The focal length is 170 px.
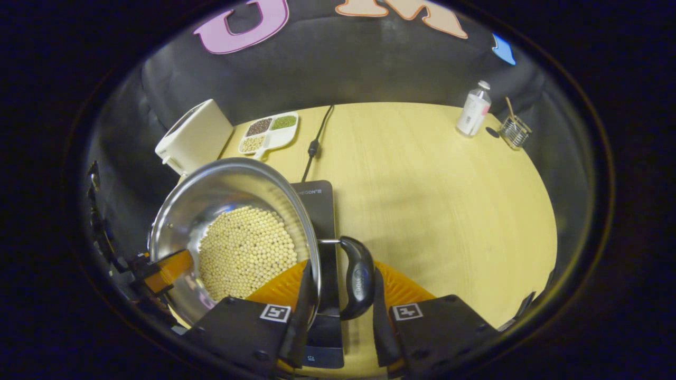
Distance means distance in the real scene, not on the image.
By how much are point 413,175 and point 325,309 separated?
28.3 cm

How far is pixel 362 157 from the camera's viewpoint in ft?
1.062

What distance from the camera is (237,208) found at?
21.2cm

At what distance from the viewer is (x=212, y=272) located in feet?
0.552

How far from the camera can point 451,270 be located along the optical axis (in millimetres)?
198

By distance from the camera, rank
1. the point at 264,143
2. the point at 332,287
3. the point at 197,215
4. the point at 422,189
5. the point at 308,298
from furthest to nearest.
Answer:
the point at 264,143
the point at 422,189
the point at 197,215
the point at 332,287
the point at 308,298

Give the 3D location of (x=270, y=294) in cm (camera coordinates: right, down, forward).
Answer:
(-4.3, 7.1, 8.2)

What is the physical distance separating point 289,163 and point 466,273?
0.403 meters

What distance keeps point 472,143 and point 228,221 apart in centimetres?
56.4

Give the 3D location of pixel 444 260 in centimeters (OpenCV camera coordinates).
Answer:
(16.5, 11.7, 20.9)

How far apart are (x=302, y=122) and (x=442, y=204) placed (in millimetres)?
386

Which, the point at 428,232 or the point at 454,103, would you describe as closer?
the point at 428,232

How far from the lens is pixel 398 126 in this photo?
14.34 inches

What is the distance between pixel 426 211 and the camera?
0.254 m

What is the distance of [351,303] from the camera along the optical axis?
0.099 meters

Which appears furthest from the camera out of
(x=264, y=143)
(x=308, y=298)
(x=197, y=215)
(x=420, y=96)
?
(x=420, y=96)

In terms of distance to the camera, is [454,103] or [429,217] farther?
[454,103]

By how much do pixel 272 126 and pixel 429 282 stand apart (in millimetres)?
483

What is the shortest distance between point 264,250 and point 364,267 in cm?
13.3

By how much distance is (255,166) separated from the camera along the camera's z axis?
157mm

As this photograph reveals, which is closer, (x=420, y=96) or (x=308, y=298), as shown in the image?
(x=308, y=298)

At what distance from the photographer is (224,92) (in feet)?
0.949

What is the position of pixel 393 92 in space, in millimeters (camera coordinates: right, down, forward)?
(159, -339, 388)
